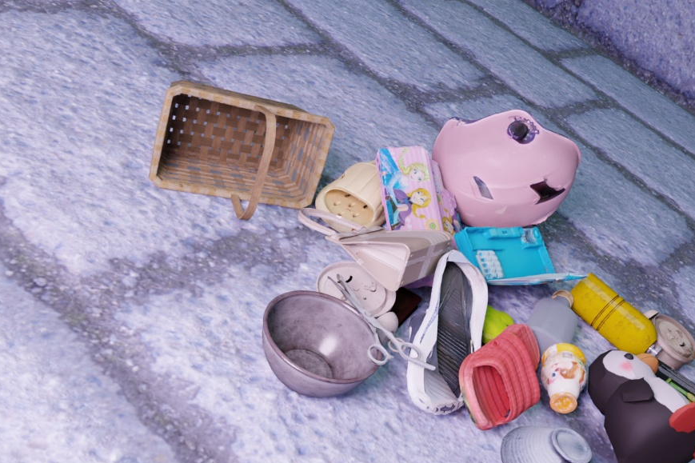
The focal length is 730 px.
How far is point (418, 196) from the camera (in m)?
1.106
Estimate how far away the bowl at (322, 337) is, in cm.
85.6
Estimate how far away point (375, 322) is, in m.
0.872
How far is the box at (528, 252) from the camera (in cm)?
117.9
